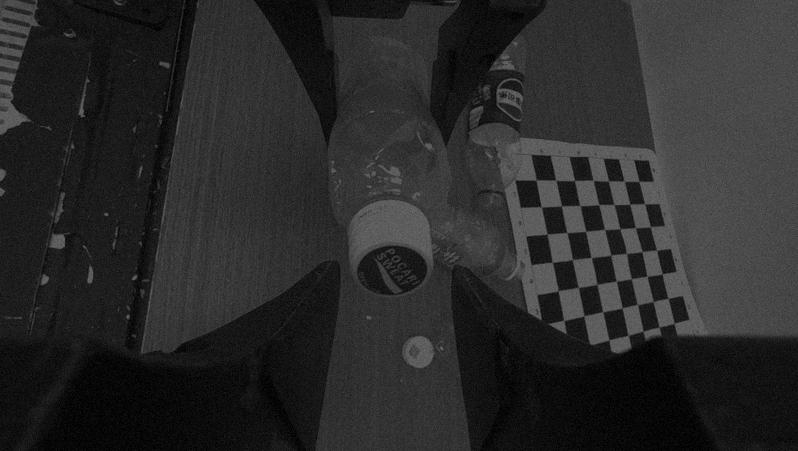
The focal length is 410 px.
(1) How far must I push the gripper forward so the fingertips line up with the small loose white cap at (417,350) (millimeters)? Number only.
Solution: 81
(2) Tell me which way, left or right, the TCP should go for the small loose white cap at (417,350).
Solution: right
